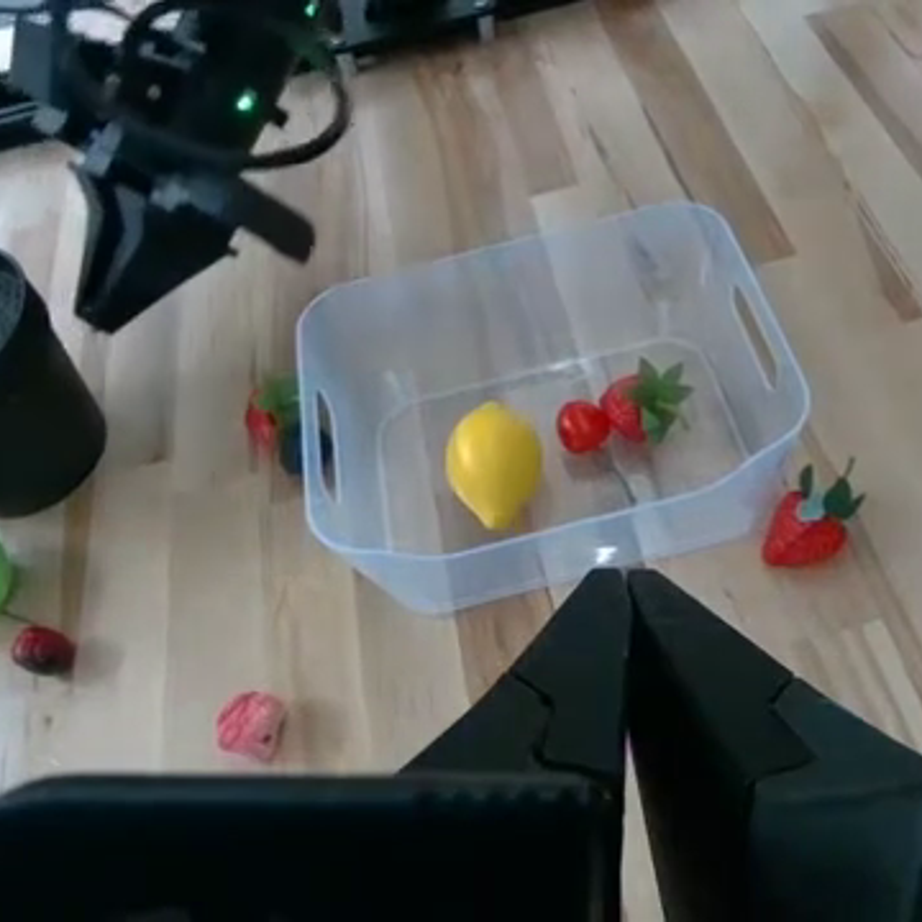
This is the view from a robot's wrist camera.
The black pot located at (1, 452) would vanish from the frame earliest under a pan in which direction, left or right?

right

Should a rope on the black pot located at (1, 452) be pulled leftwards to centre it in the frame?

no

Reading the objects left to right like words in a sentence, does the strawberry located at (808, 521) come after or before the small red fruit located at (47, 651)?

after

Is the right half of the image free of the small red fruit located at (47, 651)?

yes

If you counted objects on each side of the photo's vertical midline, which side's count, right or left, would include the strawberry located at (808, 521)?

right

